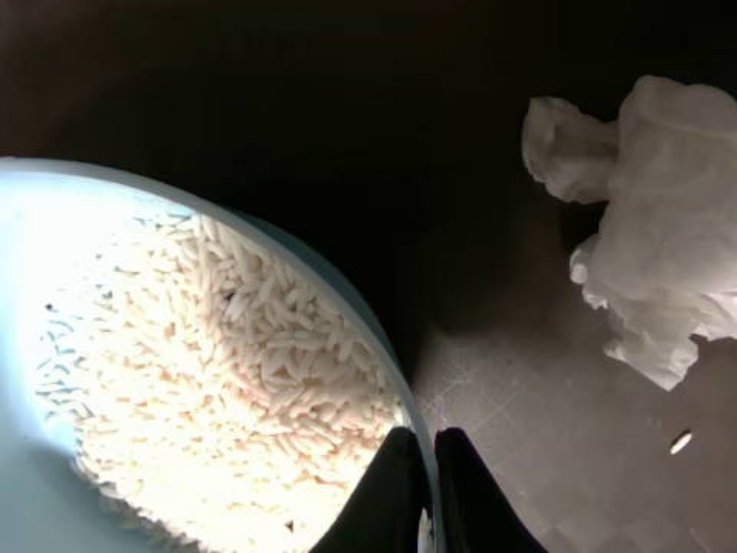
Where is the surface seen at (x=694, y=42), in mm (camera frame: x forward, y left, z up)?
(95, -67, 48)

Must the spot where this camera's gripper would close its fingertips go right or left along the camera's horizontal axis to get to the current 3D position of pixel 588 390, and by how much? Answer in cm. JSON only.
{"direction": "right", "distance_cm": 4.5}

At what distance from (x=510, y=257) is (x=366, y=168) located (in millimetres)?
38

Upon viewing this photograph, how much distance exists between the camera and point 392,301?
0.387 feet

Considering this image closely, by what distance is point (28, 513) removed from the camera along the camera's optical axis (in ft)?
0.409

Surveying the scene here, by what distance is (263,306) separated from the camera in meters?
0.115

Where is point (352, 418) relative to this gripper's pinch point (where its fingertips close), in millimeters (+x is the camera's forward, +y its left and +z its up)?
(22, 13, 1)

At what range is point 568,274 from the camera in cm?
11.1

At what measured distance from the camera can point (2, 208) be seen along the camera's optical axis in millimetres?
109

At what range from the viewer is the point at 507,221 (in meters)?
0.109

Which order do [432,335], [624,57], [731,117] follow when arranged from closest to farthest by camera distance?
[731,117] < [624,57] < [432,335]

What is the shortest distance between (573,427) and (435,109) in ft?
0.275

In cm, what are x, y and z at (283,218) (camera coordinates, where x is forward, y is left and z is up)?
(11.6, 1.9, 1.3)

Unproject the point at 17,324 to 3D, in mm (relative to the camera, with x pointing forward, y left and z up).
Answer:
(124, 81, -11)

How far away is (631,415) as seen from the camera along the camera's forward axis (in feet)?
0.385

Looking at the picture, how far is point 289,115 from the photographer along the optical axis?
110 millimetres

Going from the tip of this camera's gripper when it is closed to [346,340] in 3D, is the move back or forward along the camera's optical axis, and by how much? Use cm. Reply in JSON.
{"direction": "forward", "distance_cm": 1.9}

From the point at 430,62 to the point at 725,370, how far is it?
0.328 feet

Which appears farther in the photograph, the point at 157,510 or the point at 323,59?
the point at 157,510

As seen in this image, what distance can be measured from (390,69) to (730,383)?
4.27 inches

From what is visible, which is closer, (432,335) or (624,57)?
(624,57)

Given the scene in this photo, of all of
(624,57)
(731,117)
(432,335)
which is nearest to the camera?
(731,117)

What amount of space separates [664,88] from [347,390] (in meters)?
0.087

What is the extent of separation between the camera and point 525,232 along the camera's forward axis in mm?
109

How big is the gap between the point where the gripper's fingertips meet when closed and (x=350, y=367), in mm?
27

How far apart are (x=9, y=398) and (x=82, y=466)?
23 millimetres

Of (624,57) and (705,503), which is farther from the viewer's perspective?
(705,503)
